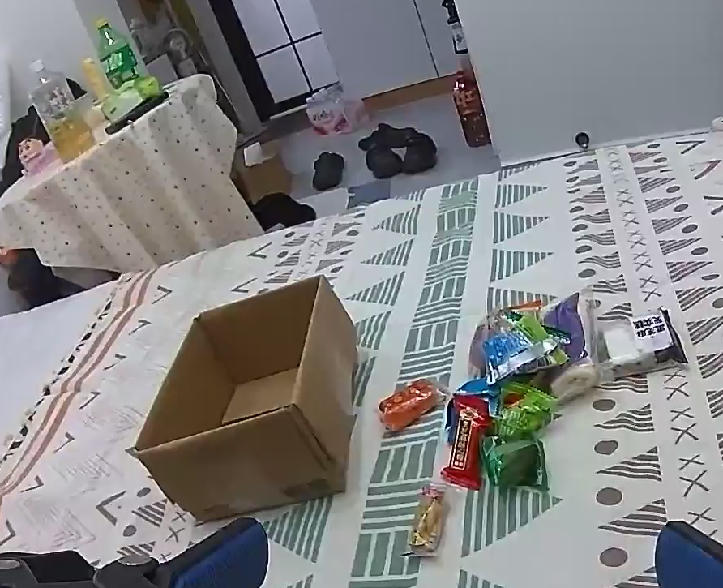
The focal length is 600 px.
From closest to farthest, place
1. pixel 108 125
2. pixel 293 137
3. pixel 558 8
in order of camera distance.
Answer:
pixel 108 125, pixel 558 8, pixel 293 137

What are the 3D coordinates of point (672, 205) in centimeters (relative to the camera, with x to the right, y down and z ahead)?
(35.3, -11.2, 62.9)

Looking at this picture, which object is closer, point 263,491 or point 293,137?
point 263,491

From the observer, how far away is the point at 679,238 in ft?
1.89

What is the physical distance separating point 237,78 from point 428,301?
10.977ft

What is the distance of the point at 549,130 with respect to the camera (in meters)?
1.76

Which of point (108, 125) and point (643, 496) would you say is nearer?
point (643, 496)

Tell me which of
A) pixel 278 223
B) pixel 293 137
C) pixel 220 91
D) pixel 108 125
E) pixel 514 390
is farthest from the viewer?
pixel 220 91

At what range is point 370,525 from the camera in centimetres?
44.3

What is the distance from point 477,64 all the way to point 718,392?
1516mm

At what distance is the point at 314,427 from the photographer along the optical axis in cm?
44.4

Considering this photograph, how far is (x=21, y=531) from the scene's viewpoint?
0.62 m

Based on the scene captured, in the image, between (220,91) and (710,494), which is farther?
(220,91)

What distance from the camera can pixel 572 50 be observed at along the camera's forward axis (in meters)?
1.59

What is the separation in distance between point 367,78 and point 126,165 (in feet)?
6.85

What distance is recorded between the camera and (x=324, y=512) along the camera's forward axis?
0.47 meters

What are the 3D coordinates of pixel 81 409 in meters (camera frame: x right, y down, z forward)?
(-0.414, 0.153, 0.804)

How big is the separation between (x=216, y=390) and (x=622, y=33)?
152.4 centimetres

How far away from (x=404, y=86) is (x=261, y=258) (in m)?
2.28

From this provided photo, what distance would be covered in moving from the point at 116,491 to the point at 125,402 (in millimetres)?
174

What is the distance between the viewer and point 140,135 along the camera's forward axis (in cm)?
114.0

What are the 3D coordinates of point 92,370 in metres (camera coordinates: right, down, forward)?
(-0.432, 0.107, 0.893)

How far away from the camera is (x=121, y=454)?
0.65m
